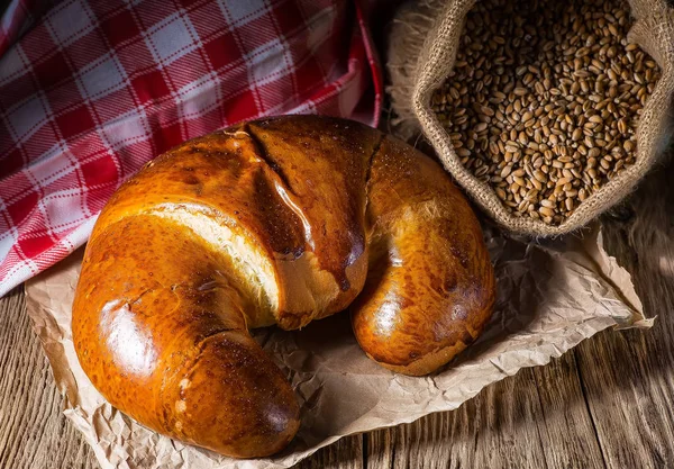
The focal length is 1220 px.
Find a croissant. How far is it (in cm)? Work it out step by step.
Location: (271, 271)
Endpoints: (75, 339), (470, 207)
Size in pixels = √((470 - 75)² + (339 - 207)²) = 416 px
Physical size ≈ 15.5 cm
Depth = focal length × physical size / size in pixels = 1220 × 15.5 / 416 = 45.5 cm
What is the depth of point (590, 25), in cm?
51.2
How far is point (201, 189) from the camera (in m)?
0.454
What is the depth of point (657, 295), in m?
0.514
